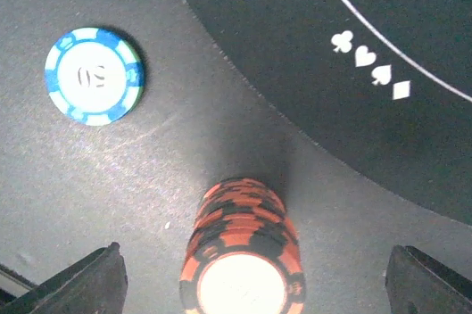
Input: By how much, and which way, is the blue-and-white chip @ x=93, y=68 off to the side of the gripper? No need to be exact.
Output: Left: 7 centimeters.
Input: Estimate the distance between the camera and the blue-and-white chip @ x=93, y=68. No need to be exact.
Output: Around 14 centimeters.
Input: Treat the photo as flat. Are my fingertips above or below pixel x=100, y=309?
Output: Above.
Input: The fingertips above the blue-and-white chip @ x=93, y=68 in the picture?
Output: No.
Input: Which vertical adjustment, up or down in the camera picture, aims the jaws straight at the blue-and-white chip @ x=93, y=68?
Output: Up.
